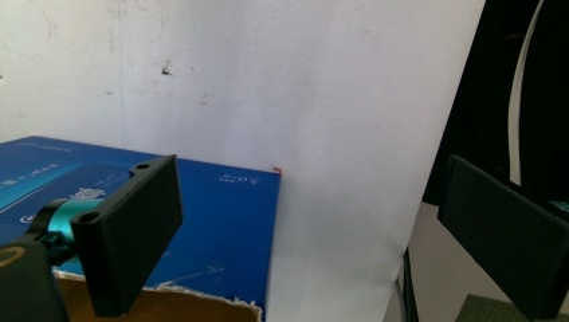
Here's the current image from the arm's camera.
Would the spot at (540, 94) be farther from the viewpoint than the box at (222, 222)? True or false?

True

